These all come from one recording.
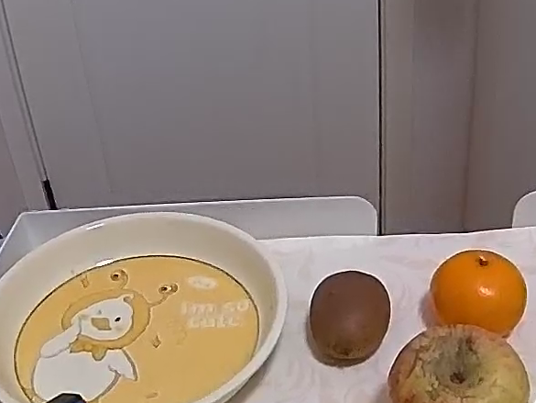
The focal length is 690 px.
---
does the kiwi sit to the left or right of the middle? right
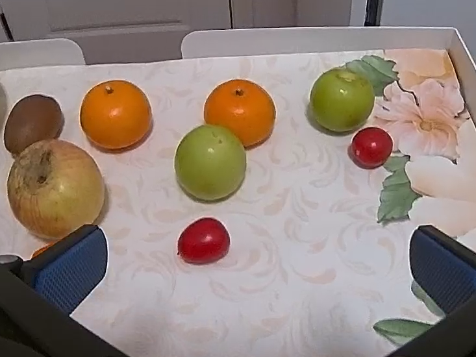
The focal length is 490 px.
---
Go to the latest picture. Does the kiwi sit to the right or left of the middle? left
